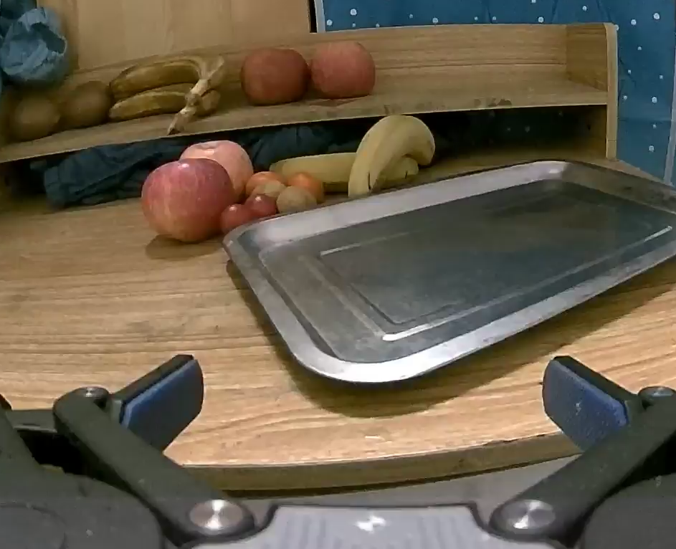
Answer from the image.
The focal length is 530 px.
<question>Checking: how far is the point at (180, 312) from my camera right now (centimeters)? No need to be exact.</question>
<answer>It's about 27 centimeters away.</answer>
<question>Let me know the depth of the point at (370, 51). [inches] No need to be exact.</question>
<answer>Looks like 21 inches.</answer>
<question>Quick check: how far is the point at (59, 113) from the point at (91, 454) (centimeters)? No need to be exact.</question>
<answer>Best guess: 57 centimeters.</answer>
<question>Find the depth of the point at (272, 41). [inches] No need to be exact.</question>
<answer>It's about 21 inches away.</answer>
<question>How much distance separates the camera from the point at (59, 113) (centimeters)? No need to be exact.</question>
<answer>That's 52 centimeters.</answer>
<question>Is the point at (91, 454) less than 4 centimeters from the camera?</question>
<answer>No</answer>
